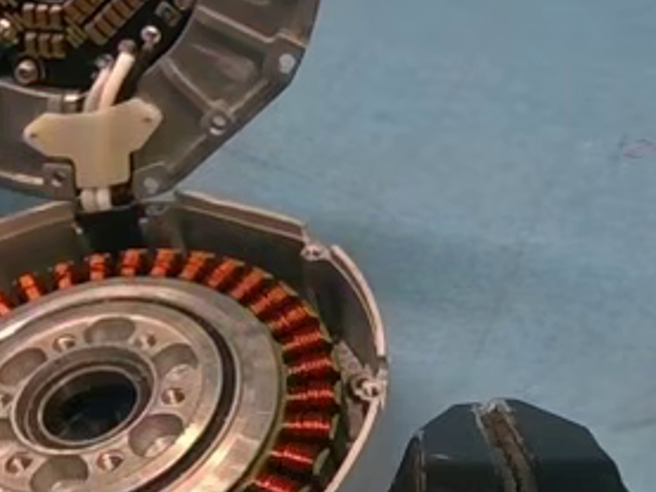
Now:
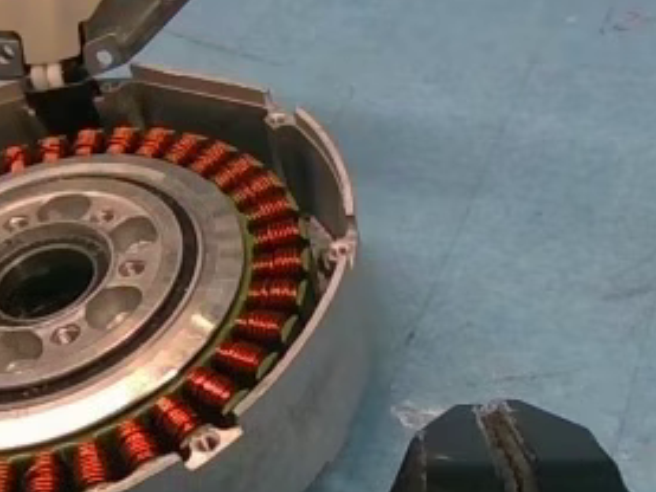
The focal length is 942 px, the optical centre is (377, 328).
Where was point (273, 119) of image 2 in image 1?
[309, 252]
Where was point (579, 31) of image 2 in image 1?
[594, 158]
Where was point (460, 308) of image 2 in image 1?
hidden
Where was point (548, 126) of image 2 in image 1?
[564, 252]
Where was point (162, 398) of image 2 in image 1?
out of view
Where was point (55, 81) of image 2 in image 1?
[104, 204]
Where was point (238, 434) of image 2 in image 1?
out of view
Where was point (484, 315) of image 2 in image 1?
hidden
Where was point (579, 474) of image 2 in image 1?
on the gripper
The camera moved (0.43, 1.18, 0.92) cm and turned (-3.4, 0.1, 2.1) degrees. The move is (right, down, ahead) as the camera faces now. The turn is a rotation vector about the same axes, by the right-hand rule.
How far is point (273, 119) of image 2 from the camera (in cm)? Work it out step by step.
Match in image 1: (309, 252)
Lens distortion: small
With the camera's turn undone = (309, 252) rotated by (3.4, -0.1, -2.1) degrees = (303, 198)
Shift in y = 198 - 119 = 79 px
Pixels from centre = 198 - 328 = -130 px
Depth = (focal length · move down - pixels from centre · move ahead) / shift = (942 · 1.18 - (-130) · 0.92) / 79 = (1111.56 - (-119.6)) / 79 = 1231.16 / 79 = 15.6 cm
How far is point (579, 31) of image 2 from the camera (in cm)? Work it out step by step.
Match in image 1: (594, 158)
Lens distortion: small
With the camera's turn undone = (594, 158) rotated by (3.4, -0.1, -2.1) degrees = (588, 92)
Shift in y = 92 - 31 = 61 px
Pixels from centre = 92 - 328 = -236 px
Depth = (focal length · move down - pixels from centre · move ahead) / shift = (942 · 1.18 - (-236) · 0.92) / 61 = (1111.56 - (-217.12)) / 61 = 1328.68 / 61 = 21.8 cm
